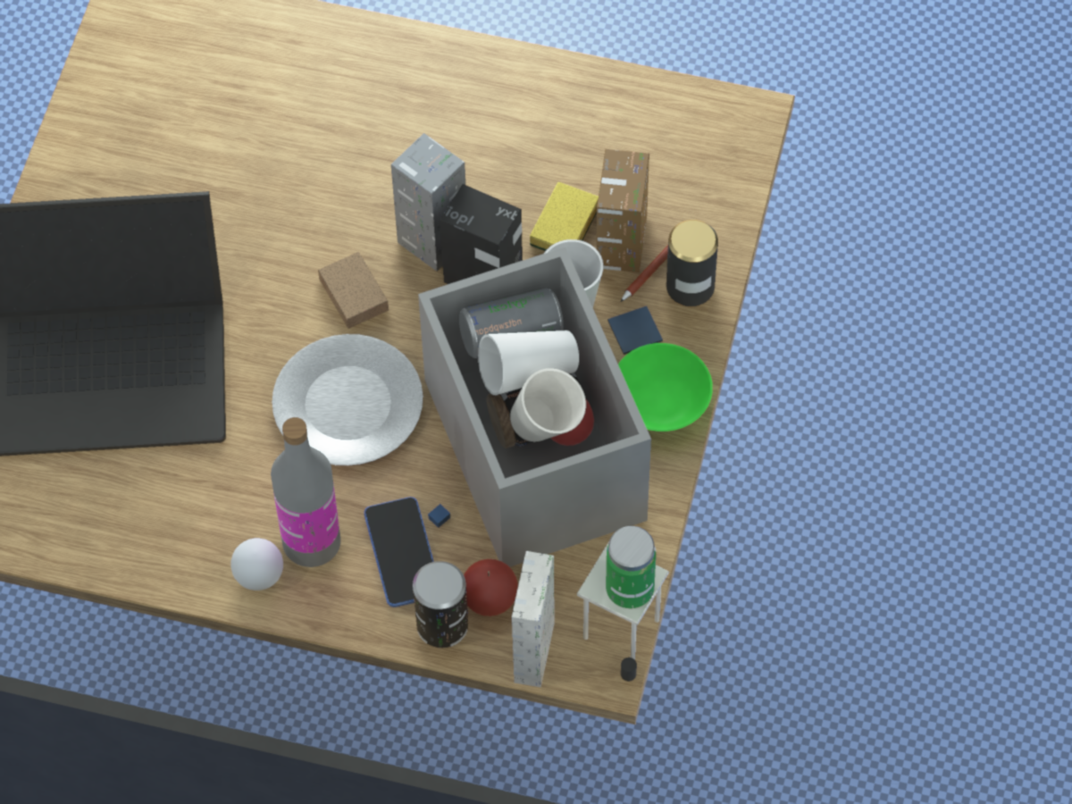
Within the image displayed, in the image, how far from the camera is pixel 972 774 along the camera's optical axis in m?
4.718

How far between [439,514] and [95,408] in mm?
484

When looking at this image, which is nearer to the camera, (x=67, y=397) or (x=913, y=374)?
(x=67, y=397)

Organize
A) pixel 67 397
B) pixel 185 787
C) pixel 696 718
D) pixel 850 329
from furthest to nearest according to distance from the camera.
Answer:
1. pixel 850 329
2. pixel 696 718
3. pixel 67 397
4. pixel 185 787

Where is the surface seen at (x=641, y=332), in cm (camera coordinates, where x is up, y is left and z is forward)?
(9.3, -14.2, 433.8)

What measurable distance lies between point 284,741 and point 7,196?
164.3 centimetres

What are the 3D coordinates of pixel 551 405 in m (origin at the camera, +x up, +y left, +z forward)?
(-0.004, -0.020, 4.134)

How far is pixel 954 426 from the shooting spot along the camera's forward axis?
5.003 meters

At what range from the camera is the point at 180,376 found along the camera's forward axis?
430.2 centimetres

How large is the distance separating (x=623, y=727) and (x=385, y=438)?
73.9 centimetres

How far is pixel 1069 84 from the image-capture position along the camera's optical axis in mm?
5318

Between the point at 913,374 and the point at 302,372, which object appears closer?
the point at 302,372

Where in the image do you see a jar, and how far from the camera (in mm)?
[631, 567], 3894 mm

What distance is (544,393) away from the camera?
412.4 centimetres

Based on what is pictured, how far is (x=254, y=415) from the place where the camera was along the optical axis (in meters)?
4.286

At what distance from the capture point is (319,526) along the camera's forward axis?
4087mm

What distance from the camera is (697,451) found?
425.4 cm

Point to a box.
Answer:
(424, 196)

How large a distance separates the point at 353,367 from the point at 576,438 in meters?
0.351
